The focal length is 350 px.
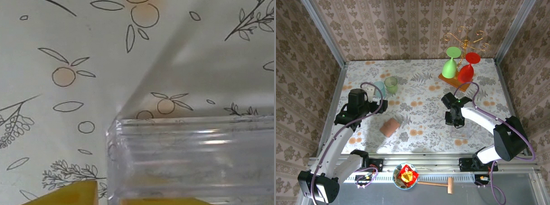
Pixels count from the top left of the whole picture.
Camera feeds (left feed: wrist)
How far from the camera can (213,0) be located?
121 mm

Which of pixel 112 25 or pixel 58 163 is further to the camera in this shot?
pixel 58 163

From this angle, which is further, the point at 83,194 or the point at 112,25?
the point at 112,25

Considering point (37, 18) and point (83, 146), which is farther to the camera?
point (83, 146)

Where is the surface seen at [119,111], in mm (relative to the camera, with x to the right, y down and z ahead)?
(-7, 3, 137)

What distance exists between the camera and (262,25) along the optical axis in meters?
0.13

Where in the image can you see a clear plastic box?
(248,181)

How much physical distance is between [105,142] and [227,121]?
49 mm

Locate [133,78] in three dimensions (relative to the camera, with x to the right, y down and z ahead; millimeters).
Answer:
(-1, -9, 132)

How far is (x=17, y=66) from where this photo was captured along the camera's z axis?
12.6 cm

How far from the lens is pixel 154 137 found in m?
0.14

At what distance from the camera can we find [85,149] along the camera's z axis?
0.472ft

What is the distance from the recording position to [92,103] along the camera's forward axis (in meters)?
0.14

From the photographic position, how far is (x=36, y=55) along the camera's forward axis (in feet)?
0.41

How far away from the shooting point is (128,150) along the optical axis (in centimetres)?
13.8

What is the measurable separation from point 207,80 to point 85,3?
53 mm

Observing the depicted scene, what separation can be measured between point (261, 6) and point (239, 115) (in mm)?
42
